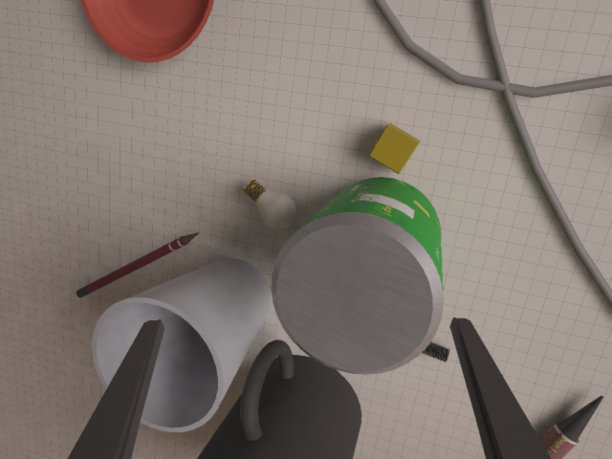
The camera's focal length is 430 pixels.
Q1. Along the approach axis only, how far from the fingertips to the can (centimeters)? No need to be exact.
A1. 4 centimetres

Q2. How far does the mug located at (289, 411) sit to either side of the jaws (centimeters)? No need to be exact.
A2. left: 1 centimetre

Q3. The spot at (415, 314) is how far from the camera (centimeters)? No need to be exact.
A3. 17 centimetres

Q4. In the approach direction, what's the distance between the fingertips and the mug located at (289, 411) (centimeters)? No need to be exact.
A4. 4 centimetres

Q5. Left or right: which way must the jaws travel to line up with the spot at (462, 421)?
A5. right

